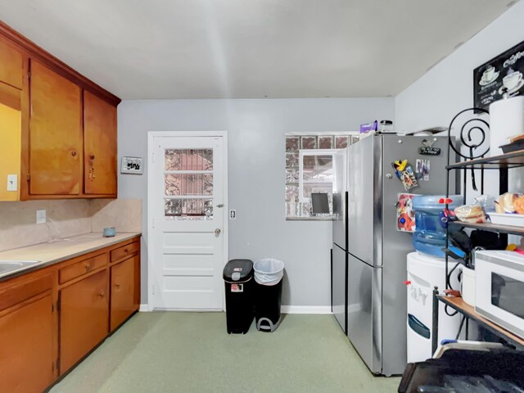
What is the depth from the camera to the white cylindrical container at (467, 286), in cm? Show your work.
Edge pixels: (468, 267), (468, 304)
Real span parallel to the image plane ≈ 19.8 cm
Span in the image = 304 - 267 = 37 px
Focal length ≈ 230 px
Distance from the camera = focal length · real span / span in the image = 230 · 19.8 / 37 = 123.1 cm
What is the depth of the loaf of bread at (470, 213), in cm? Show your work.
Edge pixels: (454, 213), (485, 213)
Real span parallel to the image plane ≈ 16.2 cm
Span in the image = 485 - 454 = 31 px
Distance from the camera = focal length · real span / span in the image = 230 · 16.2 / 31 = 120.2 cm
